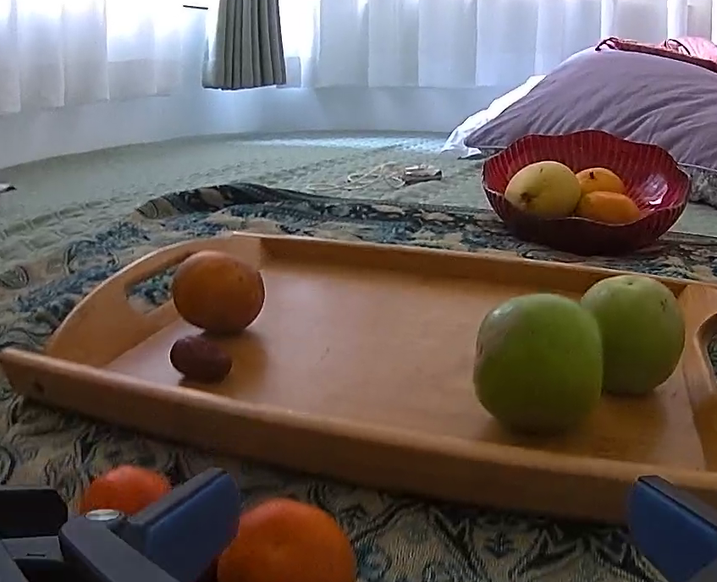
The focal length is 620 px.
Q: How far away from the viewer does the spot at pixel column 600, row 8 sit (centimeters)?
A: 149.0cm
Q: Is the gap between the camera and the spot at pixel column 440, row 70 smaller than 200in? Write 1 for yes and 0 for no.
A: 1
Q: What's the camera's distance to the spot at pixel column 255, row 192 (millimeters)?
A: 748mm
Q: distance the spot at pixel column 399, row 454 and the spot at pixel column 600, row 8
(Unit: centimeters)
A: 163.7cm
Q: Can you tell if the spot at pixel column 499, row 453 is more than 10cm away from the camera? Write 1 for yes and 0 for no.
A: 1
